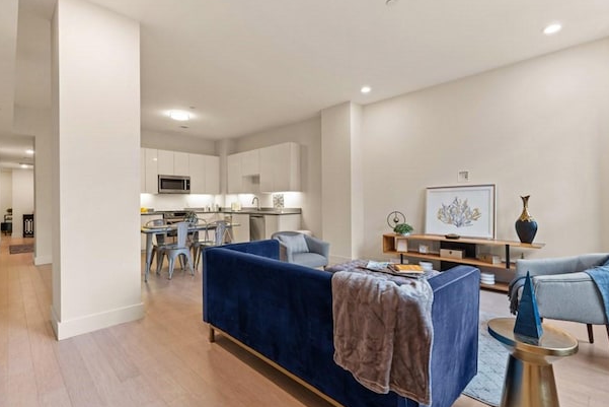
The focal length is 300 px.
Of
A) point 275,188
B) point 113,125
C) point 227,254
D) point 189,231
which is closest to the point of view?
point 227,254

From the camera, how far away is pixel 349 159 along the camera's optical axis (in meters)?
5.41

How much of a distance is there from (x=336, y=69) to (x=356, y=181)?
2.05m

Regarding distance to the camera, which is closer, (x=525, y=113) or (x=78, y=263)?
(x=78, y=263)

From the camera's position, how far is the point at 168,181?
7.24m

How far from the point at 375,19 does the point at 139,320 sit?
12.3 ft

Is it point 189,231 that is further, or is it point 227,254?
point 189,231

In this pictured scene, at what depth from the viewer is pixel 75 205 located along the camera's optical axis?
258 centimetres

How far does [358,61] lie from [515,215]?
9.34ft

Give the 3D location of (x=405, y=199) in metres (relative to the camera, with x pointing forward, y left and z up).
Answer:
(5.02, -1.69, 0.07)

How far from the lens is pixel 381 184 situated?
5.33 meters

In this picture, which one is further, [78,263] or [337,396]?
[78,263]

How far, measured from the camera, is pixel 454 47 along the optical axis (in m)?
3.49

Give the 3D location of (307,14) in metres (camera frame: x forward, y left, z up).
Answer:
(2.86, -0.03, 1.80)

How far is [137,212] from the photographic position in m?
2.91

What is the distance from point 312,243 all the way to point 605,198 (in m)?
3.43

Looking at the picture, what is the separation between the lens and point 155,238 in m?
5.18

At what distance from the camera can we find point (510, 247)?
390 centimetres

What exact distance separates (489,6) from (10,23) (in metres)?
4.15

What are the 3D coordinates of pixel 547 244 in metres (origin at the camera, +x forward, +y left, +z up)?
(3.69, -2.98, -0.50)

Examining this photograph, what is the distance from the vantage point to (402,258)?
15.7 feet

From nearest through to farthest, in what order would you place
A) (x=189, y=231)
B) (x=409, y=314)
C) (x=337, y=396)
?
(x=409, y=314) → (x=337, y=396) → (x=189, y=231)

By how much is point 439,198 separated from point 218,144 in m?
6.19
